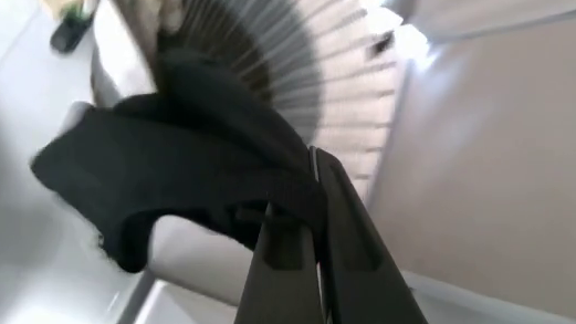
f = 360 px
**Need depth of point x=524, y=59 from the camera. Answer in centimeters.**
100.3 centimeters.

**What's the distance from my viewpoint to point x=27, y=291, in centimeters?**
65.6 centimeters.

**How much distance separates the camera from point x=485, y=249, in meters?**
0.884 meters.

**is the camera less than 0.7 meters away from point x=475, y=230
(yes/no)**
No.

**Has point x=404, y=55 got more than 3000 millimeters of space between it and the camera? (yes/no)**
No.

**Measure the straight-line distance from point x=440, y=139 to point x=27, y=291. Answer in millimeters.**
1100 millimeters.

